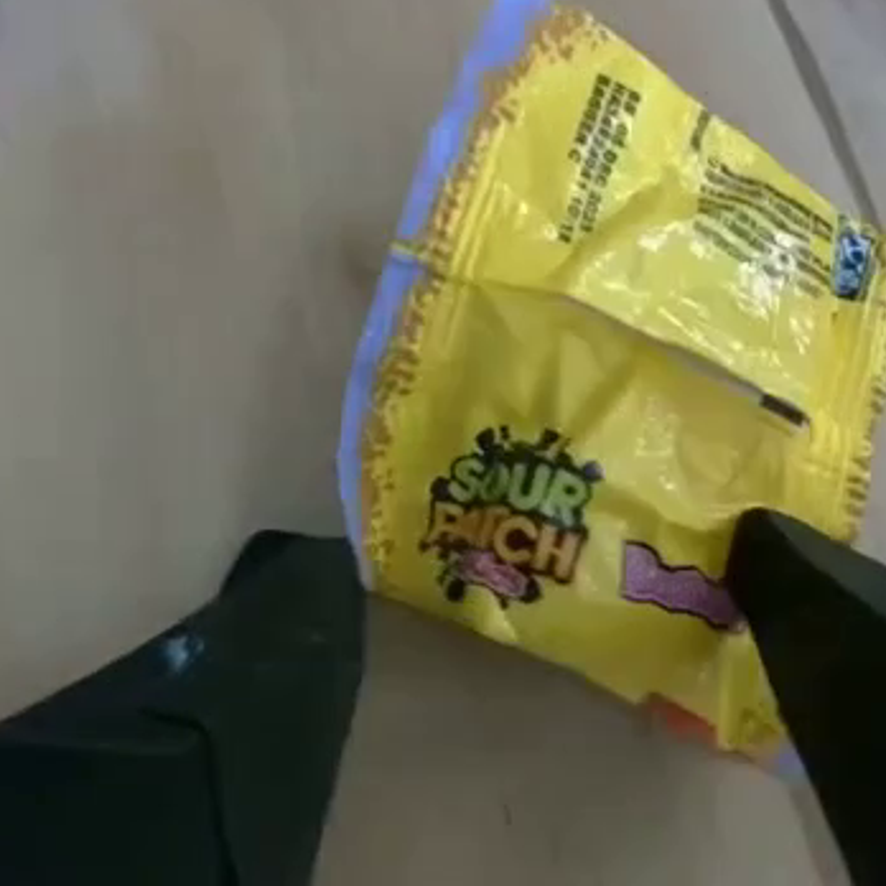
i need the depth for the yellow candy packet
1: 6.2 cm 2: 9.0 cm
2
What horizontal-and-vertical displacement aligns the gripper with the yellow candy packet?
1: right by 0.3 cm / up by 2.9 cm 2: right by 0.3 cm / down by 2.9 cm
1
